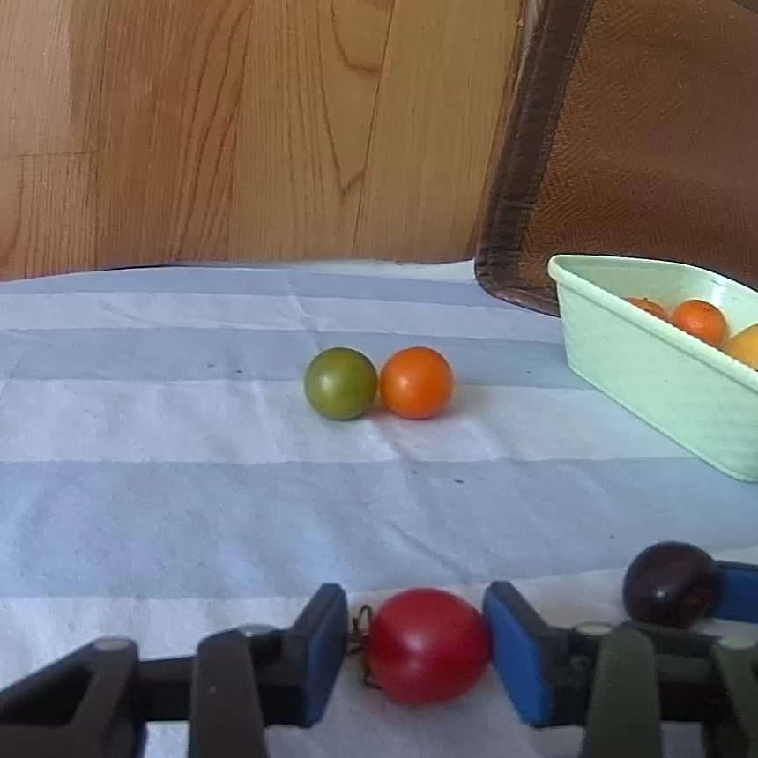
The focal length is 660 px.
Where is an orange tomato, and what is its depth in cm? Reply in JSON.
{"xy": [415, 381], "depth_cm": 25.5}
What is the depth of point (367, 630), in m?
0.145
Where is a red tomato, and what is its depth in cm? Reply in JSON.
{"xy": [427, 646], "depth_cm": 13.7}
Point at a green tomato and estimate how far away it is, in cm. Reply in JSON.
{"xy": [338, 383], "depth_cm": 24.7}
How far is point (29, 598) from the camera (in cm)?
15.1
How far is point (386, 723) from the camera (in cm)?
14.7
